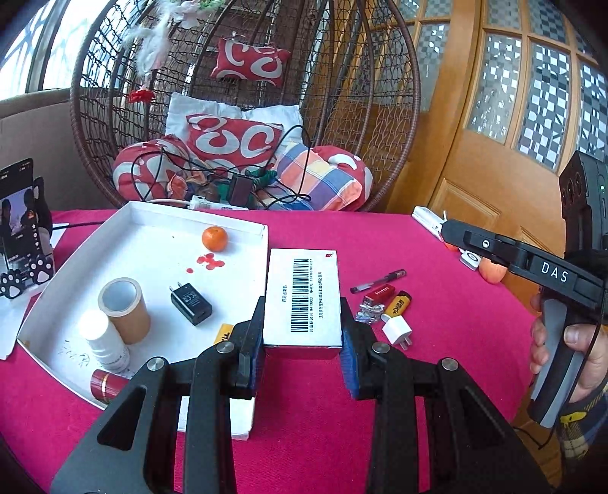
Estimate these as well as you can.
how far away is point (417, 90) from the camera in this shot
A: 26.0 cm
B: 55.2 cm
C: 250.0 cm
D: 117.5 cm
B
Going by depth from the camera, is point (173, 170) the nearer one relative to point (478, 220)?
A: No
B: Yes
B
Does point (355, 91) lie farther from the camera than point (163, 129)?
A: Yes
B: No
A
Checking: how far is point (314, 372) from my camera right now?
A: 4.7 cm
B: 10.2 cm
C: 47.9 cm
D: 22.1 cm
D
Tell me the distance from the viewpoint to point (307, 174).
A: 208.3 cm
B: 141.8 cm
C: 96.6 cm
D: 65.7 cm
D
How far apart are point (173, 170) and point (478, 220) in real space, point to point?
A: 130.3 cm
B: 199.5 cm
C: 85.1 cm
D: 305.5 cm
C
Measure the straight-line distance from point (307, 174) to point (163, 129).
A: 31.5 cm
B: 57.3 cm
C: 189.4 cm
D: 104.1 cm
B
